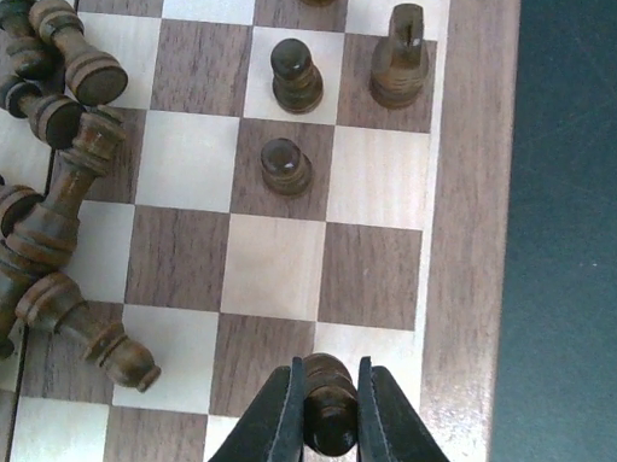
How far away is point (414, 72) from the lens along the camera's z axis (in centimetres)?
12.0

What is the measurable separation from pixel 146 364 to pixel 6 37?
0.12 metres

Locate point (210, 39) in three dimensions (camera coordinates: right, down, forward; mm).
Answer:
(-31, -62, 153)

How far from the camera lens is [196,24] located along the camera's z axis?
153mm

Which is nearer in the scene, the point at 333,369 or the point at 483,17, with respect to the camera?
the point at 333,369

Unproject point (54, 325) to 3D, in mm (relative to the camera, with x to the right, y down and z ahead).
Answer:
(-70, 26, 134)

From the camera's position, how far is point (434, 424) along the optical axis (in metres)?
0.14

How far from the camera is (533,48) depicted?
0.17 metres

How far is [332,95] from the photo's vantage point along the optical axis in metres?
0.15

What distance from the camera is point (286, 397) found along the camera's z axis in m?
0.08

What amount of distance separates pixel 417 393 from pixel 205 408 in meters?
0.06

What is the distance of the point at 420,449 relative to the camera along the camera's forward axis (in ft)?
0.20

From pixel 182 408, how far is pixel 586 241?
14.7 centimetres

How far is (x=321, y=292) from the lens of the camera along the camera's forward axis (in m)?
0.14

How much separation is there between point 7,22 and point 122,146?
49 mm

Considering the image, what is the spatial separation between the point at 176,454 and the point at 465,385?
89mm

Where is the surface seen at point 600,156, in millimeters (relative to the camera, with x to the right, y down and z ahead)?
(106, -27, 166)

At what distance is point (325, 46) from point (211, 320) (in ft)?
0.30

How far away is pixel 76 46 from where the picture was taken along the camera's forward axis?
5.57 inches

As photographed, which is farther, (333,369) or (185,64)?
(185,64)

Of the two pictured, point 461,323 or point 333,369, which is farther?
point 461,323
